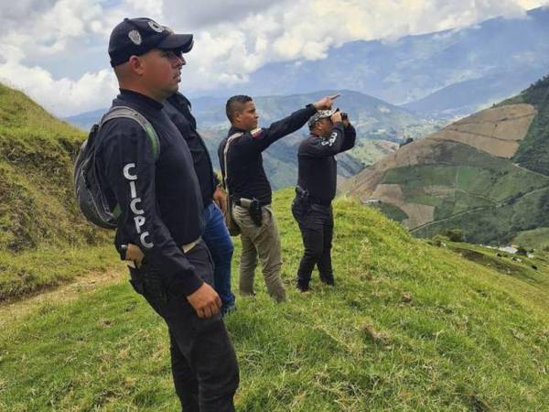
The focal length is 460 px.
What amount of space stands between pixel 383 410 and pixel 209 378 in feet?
6.44

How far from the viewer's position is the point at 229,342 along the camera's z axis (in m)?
3.67

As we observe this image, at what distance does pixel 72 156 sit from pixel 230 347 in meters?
15.5

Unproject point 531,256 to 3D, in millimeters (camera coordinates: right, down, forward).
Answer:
(44339, 8773, 79688)

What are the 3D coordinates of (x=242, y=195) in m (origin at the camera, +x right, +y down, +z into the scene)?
(-0.49, -0.16, 6.89)

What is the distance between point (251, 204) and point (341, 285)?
3235mm

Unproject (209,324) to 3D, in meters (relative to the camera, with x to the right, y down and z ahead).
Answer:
(-0.50, 0.91, 3.52)

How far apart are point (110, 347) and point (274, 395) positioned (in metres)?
3.52

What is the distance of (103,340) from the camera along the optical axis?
25.5 feet

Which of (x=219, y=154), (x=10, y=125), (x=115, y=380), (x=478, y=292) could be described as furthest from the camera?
(x=10, y=125)

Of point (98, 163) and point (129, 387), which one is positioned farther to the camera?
point (129, 387)

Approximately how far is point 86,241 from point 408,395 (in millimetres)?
12943

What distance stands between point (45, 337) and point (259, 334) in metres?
4.88

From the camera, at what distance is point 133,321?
845 cm

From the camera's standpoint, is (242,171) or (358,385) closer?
(358,385)

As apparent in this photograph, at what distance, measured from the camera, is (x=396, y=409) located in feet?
14.9

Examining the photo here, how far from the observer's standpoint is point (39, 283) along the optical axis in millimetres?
11828

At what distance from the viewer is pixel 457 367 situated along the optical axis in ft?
18.0

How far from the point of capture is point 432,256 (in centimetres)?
1599

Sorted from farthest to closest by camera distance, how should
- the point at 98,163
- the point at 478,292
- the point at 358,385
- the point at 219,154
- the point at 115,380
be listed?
the point at 478,292 > the point at 219,154 > the point at 115,380 > the point at 358,385 > the point at 98,163

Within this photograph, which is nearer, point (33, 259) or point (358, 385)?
point (358, 385)

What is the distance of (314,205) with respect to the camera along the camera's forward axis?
834 cm

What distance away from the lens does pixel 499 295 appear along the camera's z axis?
1312 centimetres
